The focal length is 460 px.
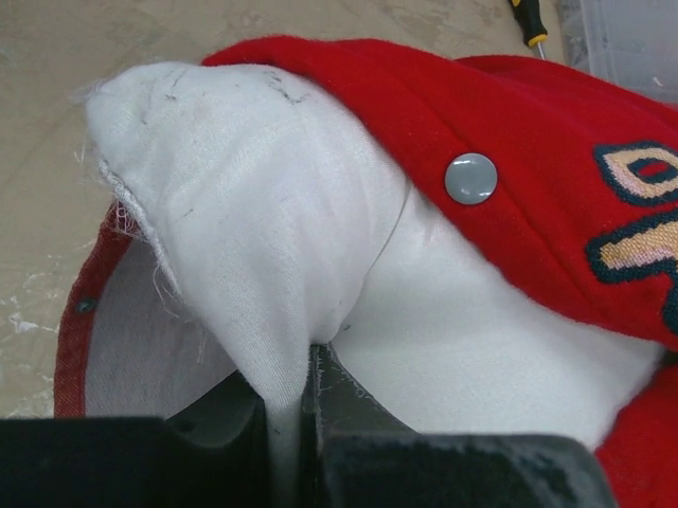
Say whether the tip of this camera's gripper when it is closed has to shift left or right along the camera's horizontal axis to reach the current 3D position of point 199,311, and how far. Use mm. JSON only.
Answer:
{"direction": "left", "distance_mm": 19}

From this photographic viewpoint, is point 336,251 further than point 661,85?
No

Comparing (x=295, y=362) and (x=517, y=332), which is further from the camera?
(x=517, y=332)

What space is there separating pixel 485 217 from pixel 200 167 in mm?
81

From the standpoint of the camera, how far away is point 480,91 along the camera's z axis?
5.48 inches

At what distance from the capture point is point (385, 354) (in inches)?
5.56

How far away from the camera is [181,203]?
108 millimetres

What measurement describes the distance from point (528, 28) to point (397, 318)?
0.436 meters

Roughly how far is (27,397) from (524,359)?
305mm

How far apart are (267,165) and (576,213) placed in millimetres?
86

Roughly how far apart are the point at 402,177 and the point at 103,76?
0.295 meters

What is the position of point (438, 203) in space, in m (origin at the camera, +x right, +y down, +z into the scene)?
(0.030, -0.015, 0.138)

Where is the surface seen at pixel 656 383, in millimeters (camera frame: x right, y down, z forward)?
(108, 44, 157)

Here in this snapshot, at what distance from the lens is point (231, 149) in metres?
0.114

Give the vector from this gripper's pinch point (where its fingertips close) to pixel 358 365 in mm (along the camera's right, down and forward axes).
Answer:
(19, 9, -8)

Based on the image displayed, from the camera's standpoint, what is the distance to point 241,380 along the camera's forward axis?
94 mm

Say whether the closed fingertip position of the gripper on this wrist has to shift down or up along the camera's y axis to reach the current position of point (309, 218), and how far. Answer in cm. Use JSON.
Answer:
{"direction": "up", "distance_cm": 3.5}

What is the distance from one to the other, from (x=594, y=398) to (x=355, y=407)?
0.350ft

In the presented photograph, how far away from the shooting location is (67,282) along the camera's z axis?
0.305 m

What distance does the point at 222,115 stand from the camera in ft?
0.384

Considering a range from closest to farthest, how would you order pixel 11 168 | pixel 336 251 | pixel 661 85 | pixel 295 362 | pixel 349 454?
pixel 349 454, pixel 295 362, pixel 336 251, pixel 11 168, pixel 661 85

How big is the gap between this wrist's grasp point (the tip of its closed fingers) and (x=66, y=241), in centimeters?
24.2

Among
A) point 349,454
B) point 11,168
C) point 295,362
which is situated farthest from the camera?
point 11,168

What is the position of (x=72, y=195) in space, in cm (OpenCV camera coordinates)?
(-18.9, -4.2, 31.5)

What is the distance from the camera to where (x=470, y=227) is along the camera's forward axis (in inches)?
5.42

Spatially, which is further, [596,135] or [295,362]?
[596,135]

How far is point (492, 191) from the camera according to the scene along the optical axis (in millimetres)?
133
